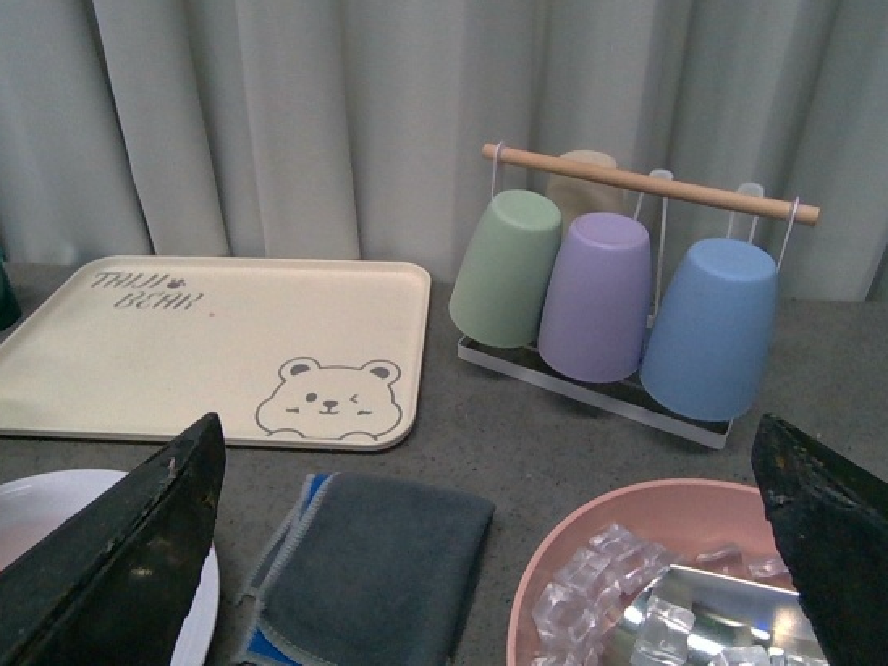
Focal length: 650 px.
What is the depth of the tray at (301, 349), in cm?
60.6
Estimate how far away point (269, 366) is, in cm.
57.2
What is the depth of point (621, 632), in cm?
28.8
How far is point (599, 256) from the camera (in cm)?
42.2
